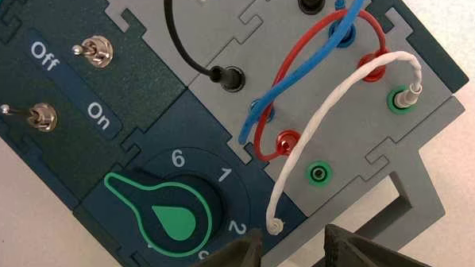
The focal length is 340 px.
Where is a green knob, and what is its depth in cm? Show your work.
Position in the image: (171, 218)
Opposite edges: (136, 224), (201, 178)
Apparent size = √((201 - 136)² + (224 - 178)²) = 80 px
Physical size ≈ 4.2 cm
Distance from the camera = focal length × physical size / apparent size = 340 × 4.2 / 80 = 17.9 cm
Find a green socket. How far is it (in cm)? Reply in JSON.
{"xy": [392, 105], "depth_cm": 17.4}
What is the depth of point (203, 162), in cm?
19.4
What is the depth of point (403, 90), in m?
0.17
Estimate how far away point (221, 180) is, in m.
0.20
